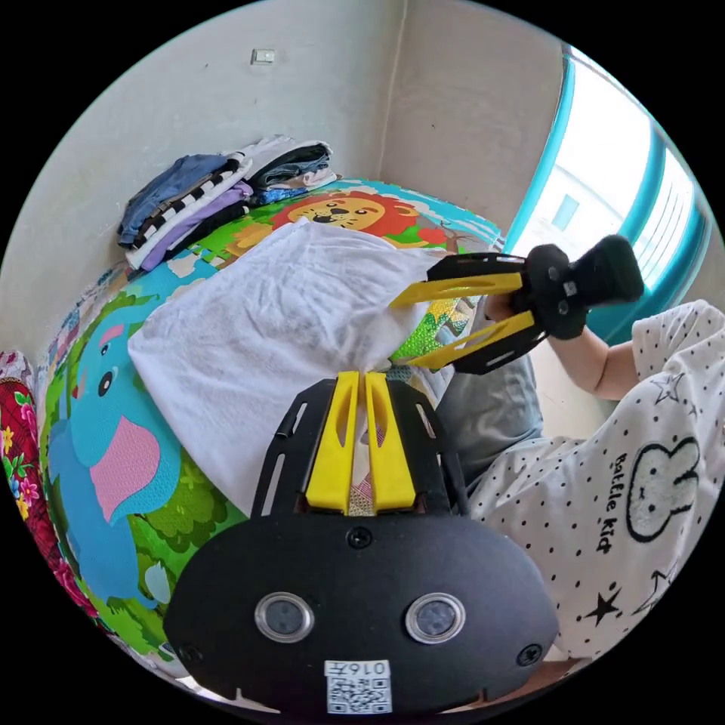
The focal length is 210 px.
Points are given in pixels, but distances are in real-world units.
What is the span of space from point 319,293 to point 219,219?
1.610 ft

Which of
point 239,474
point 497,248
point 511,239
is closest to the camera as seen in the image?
point 239,474

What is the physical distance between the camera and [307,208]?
470 mm

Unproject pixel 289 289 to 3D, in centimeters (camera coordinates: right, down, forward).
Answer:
(-9.7, -9.9, 24.5)

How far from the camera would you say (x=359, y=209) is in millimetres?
468

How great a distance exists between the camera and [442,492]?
0.198 feet

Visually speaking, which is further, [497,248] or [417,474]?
[497,248]

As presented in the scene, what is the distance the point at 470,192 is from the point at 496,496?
168.8cm

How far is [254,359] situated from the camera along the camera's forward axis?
0.202 metres

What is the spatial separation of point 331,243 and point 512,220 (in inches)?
61.71

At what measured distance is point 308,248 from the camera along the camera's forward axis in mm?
290

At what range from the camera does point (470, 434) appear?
396 millimetres

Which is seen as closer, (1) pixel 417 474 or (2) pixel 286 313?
(1) pixel 417 474

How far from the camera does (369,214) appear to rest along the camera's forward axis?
17.74 inches

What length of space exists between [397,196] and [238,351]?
2.270 ft

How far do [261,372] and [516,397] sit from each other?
17.64 inches

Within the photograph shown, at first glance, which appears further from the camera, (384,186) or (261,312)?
(384,186)

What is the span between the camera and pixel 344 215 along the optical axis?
44.3cm

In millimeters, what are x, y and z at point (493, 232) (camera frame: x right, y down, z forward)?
(385, -411, 494)

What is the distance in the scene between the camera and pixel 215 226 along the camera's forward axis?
1.340ft

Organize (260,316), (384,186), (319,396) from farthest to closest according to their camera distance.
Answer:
(384,186), (260,316), (319,396)

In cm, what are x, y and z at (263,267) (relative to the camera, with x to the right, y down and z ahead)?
(-15.0, -14.6, 26.5)

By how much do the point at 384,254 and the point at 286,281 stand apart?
142mm
